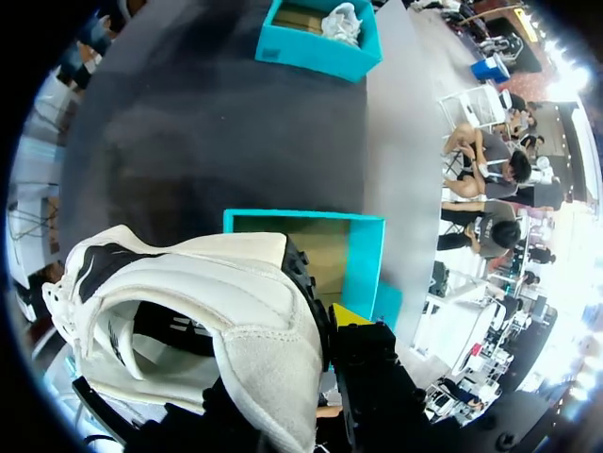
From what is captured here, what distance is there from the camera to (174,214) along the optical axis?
36.2cm

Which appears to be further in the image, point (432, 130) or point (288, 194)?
point (432, 130)

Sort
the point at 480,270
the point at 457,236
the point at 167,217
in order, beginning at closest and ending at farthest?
the point at 167,217 → the point at 457,236 → the point at 480,270

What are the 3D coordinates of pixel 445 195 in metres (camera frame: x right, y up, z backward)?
(1.374, 0.384, -1.750)

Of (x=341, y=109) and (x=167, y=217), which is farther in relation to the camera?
(x=341, y=109)

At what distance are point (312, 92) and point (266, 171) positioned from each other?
0.251 meters

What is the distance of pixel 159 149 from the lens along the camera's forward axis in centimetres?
32.3

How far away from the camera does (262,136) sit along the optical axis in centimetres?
40.9

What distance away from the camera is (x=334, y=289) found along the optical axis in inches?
20.44

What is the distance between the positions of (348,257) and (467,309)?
2.896 feet

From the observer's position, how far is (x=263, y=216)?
0.430m

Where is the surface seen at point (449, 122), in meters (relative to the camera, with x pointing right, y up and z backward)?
(1.556, 1.269, -1.636)

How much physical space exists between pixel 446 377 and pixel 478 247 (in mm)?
3745

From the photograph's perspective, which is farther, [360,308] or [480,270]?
[480,270]

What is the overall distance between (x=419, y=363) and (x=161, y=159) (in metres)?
3.431

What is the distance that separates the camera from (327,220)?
0.482 m

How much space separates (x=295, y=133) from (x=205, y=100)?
0.802ft

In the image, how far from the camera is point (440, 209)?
69.7cm

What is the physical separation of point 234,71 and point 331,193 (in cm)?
42.3

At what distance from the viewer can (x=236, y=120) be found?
1.249 feet

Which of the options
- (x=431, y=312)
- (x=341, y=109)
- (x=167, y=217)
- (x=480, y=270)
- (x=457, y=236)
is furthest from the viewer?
(x=480, y=270)

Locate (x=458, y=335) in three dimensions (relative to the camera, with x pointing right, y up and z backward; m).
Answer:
(0.795, -0.573, -0.776)

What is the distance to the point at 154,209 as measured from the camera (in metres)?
0.341
